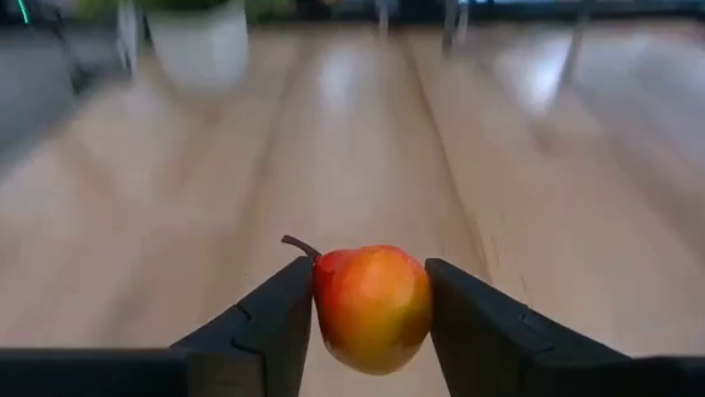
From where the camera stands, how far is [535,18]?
0.54m

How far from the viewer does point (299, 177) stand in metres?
0.27

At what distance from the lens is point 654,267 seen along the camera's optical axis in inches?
8.04

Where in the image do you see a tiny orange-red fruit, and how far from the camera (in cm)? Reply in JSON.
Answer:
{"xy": [372, 305], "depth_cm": 8.3}

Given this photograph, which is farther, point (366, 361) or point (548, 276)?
point (548, 276)

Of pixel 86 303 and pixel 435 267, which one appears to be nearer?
pixel 435 267

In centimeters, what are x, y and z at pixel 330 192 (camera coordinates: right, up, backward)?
(-1.5, 0.4, -25.7)

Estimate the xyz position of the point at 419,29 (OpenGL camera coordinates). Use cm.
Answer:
(9.0, 22.7, -53.4)

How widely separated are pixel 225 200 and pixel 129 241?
60 millimetres

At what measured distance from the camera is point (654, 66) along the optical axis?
41.5 centimetres

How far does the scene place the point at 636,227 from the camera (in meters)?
0.23

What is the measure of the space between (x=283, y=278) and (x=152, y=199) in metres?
0.20

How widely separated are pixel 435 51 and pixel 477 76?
0.275ft

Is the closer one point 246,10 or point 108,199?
point 108,199

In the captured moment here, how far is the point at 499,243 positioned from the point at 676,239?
97 millimetres

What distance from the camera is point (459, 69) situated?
16.47 inches

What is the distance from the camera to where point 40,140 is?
31.9cm

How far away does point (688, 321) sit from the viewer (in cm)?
17.9
